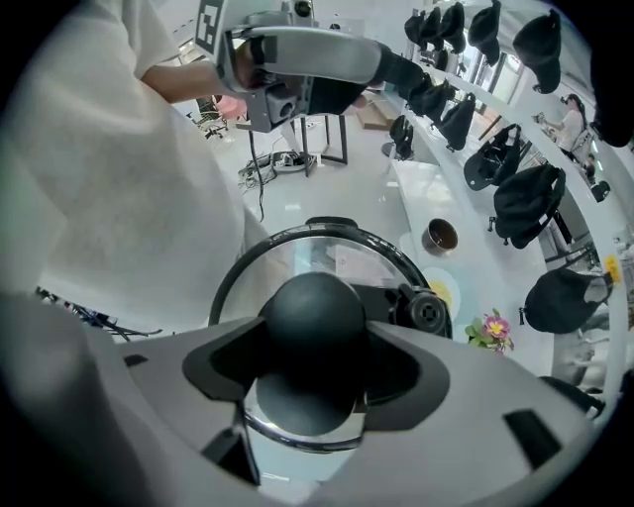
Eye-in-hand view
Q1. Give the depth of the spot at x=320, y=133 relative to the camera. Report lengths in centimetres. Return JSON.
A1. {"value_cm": 174.8}

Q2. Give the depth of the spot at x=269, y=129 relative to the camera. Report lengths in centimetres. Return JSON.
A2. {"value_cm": 13.4}

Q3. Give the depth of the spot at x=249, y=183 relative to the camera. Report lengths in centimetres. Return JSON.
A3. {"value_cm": 145.4}

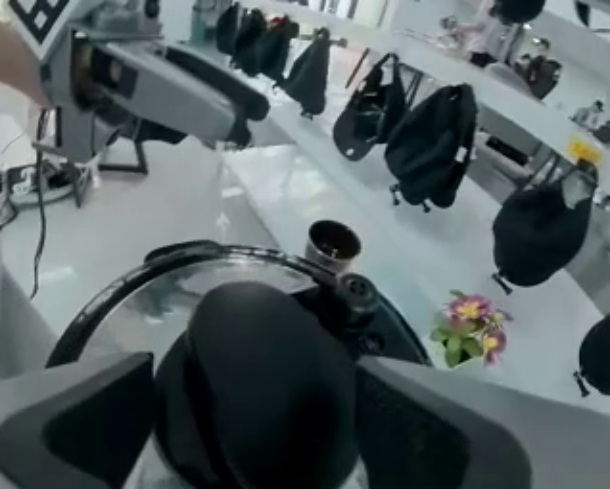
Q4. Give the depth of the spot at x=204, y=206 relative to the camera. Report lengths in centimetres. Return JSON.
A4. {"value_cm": 149.0}

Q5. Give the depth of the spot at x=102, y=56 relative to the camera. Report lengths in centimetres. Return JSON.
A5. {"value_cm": 12.4}

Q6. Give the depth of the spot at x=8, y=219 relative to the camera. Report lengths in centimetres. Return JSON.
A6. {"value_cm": 98.5}

